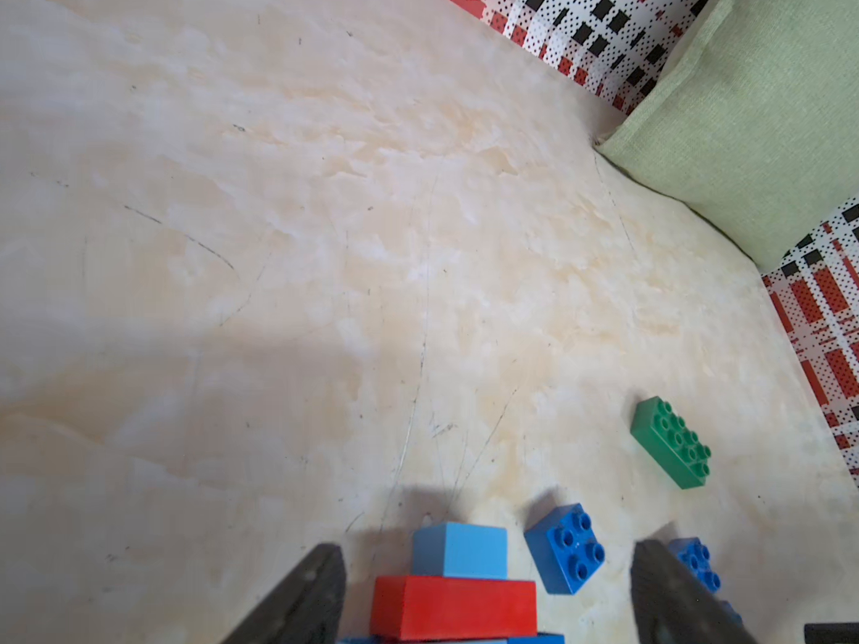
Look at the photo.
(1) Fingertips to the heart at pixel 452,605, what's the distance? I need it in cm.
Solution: approx. 8.5 centimeters
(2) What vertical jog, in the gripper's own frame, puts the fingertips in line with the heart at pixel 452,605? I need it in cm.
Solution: 7.5 centimeters down
